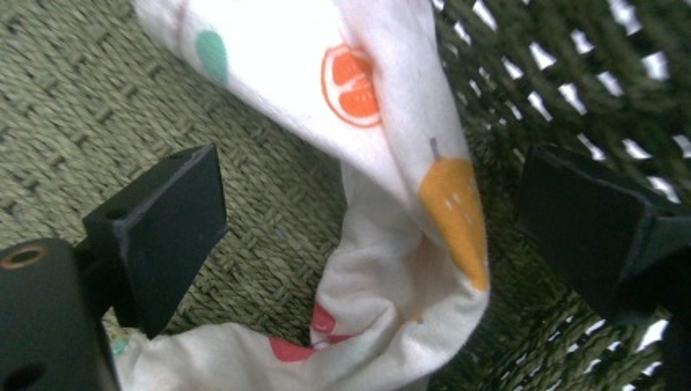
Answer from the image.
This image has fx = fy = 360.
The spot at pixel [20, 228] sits 0.134 m from the camera.
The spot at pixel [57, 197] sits 0.135 m from the camera.
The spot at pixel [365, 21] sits 0.095 m from the camera.
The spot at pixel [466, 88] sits 0.119 m from the camera.
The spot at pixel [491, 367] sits 0.156 m from the camera.
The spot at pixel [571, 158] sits 0.079 m from the camera.
